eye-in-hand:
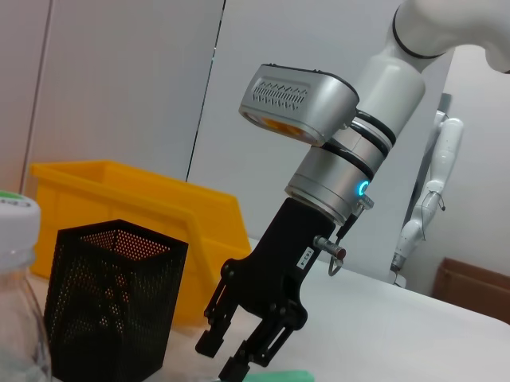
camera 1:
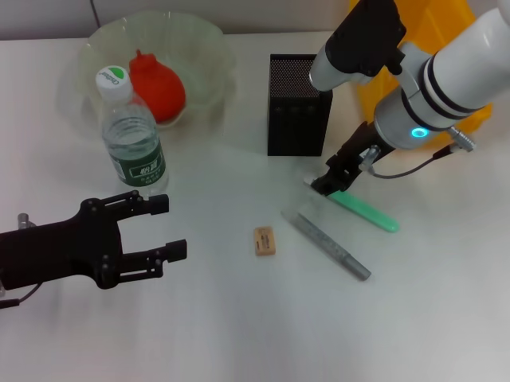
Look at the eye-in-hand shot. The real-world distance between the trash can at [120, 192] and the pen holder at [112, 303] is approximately 160 millimeters.
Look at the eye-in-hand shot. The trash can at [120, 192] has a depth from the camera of 475 millimeters.
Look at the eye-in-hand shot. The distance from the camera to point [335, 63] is 835 millimeters.
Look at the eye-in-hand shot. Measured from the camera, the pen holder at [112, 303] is 338 millimeters away.
